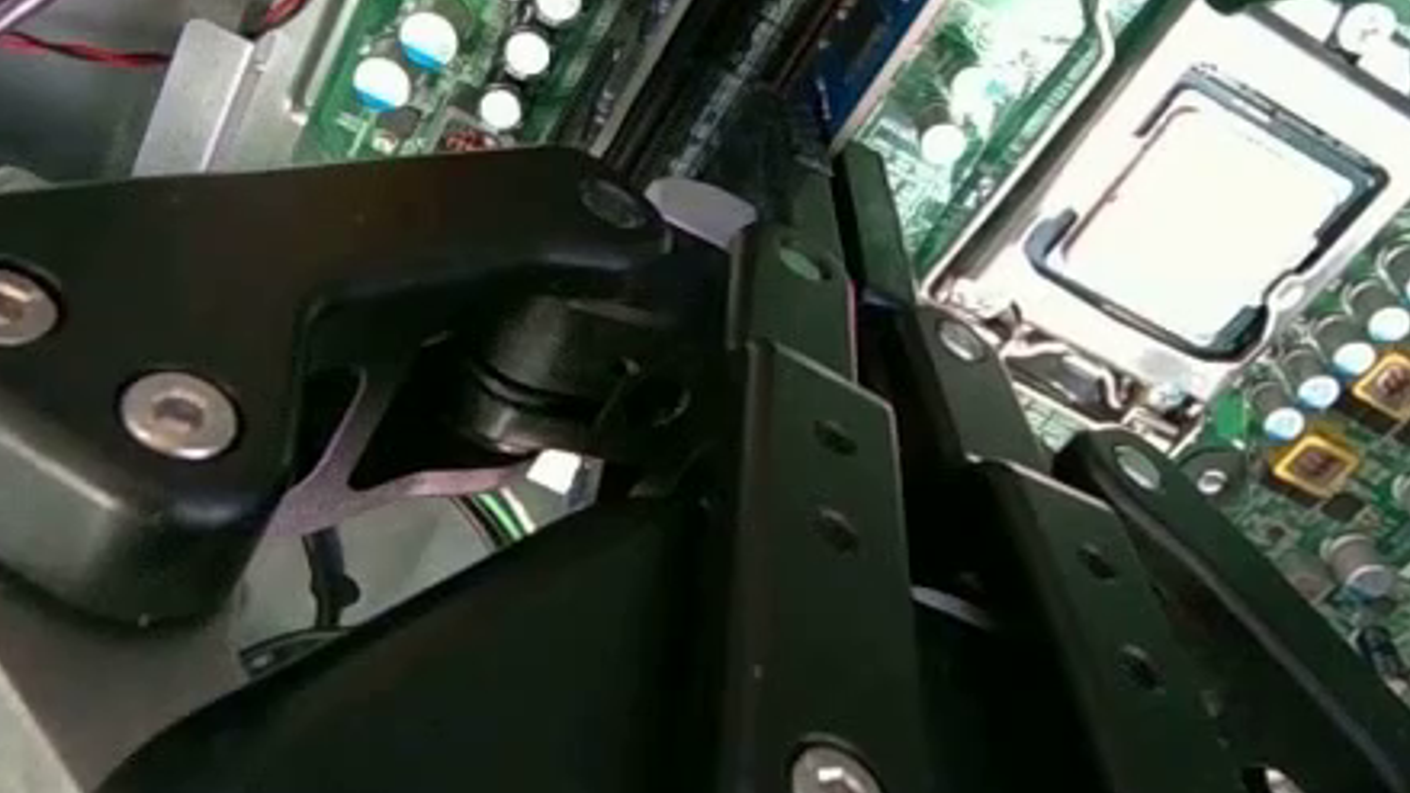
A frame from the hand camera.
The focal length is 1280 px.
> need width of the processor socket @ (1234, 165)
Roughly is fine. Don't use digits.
Six centimetres.
